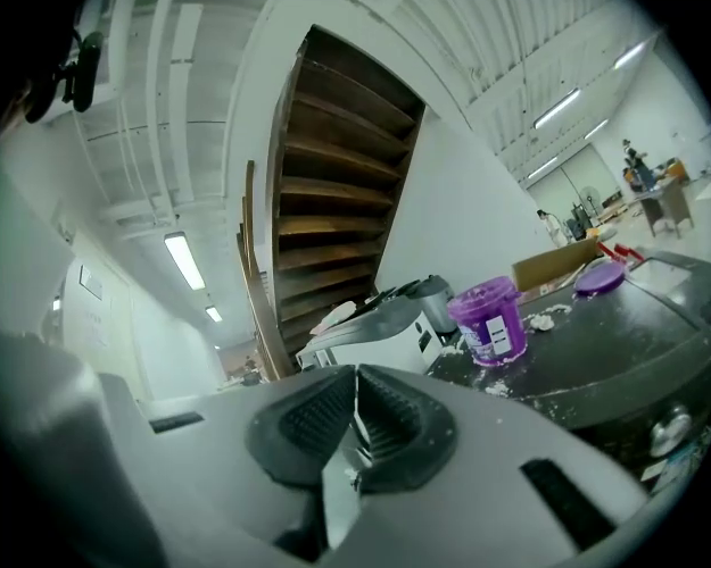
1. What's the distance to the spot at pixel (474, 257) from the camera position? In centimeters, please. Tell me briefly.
Along the camera's viewing axis, the spot at pixel (474, 257) is 127.7cm out.
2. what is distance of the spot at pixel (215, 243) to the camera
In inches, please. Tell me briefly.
From the lens, the spot at pixel (215, 243) is about 71.2in away.
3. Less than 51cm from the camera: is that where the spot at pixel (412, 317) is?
no
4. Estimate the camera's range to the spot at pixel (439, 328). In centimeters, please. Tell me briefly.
From the lens, the spot at pixel (439, 328) is about 110.6cm away.
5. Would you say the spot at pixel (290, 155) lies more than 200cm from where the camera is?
no
